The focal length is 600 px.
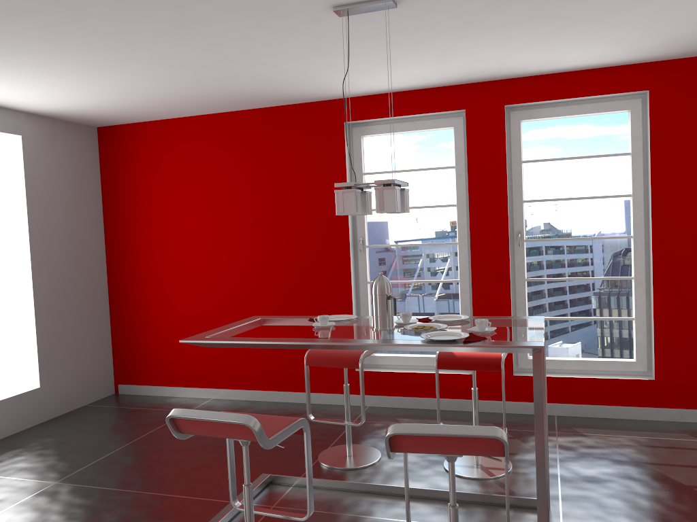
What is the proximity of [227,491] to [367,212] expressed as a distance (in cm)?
186

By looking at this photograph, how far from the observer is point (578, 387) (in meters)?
4.60

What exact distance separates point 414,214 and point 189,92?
2.02 m

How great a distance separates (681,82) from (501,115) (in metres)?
1.24

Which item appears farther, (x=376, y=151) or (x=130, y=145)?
(x=130, y=145)

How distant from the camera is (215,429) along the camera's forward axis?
227 cm

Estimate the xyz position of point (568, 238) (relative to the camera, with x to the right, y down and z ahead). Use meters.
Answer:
(1.70, -0.17, 4.66)

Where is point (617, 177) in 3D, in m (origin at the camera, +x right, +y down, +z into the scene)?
(2.02, -0.63, 4.54)

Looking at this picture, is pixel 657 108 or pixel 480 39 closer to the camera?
pixel 480 39

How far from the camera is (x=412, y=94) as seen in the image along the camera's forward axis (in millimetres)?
4848

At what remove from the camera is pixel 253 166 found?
5.32 meters

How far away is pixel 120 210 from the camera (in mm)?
5782

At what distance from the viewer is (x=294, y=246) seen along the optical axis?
5.25 m

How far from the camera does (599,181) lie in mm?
4572

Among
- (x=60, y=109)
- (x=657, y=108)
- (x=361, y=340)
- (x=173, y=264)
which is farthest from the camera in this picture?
(x=173, y=264)

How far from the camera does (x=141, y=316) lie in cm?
579

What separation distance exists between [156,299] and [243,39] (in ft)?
10.1

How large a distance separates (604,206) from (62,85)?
4.04m

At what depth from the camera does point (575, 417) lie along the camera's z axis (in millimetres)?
4576

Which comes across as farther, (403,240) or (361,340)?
(403,240)

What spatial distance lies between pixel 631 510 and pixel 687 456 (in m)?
0.92

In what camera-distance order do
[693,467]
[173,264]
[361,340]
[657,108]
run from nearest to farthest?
1. [361,340]
2. [693,467]
3. [657,108]
4. [173,264]

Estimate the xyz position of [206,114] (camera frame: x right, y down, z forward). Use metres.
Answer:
(-1.28, -1.32, 5.43)
